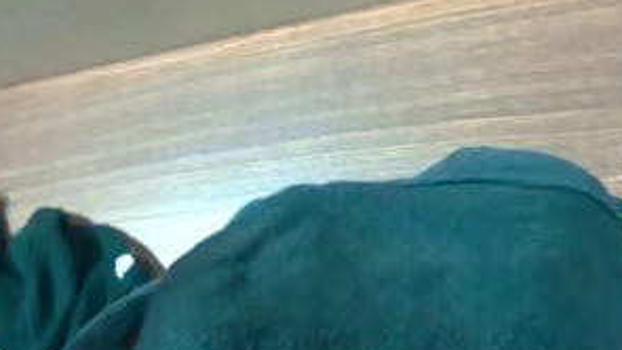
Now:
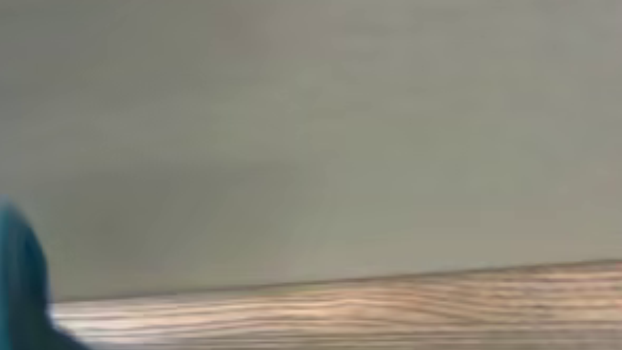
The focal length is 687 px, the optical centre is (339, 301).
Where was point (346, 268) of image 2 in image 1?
out of view
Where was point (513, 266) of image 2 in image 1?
out of view
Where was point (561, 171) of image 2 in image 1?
out of view
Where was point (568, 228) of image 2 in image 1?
out of view
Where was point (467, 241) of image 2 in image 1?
out of view
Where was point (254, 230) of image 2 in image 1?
out of view
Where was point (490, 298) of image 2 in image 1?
out of view
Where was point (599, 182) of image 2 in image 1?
out of view
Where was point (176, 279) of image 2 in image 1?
out of view
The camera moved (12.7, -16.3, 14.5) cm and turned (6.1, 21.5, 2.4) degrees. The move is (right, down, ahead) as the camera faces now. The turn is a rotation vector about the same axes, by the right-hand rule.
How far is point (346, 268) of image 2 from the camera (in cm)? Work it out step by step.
In image 1: out of view, so can't triangulate
Estimated depth ≈ 27.2 cm
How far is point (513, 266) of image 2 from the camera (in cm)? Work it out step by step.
In image 1: out of view, so can't triangulate
Estimated depth ≈ 27.0 cm
